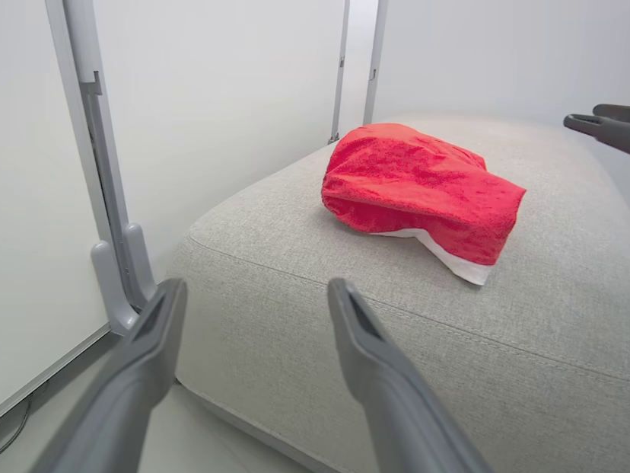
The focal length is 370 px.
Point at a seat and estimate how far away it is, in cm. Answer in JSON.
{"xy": [466, 343], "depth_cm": 29.9}
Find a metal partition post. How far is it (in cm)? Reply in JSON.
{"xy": [110, 190], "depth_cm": 63.6}
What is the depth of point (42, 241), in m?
0.543
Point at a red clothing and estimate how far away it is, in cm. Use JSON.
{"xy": [413, 190], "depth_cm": 34.2}
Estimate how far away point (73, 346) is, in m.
0.640
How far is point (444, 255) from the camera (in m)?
0.334
